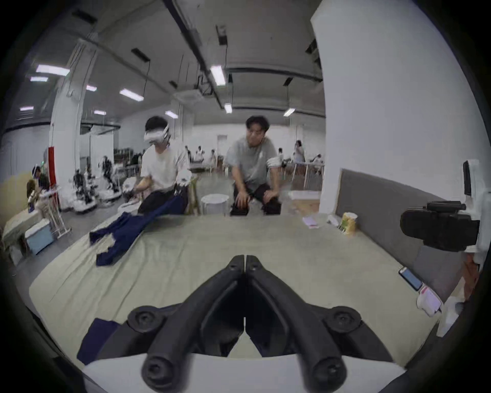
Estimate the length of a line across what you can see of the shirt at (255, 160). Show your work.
Physical size: about 42.4 cm
Opposite edges: (238, 139), (266, 173)
Apparent size = sqrt((266 - 238)^2 + (173 - 139)^2) = 44 px
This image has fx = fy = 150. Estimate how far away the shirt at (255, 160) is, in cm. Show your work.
Depth = focal length * physical size / apparent size = 150 * 42.4 / 44 = 144.5 cm
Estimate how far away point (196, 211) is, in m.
1.53
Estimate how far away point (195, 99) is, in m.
4.71
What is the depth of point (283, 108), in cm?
729.3
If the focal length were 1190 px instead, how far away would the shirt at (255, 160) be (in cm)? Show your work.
Depth = focal length * physical size / apparent size = 1190 * 42.4 / 44 = 1146.7 cm
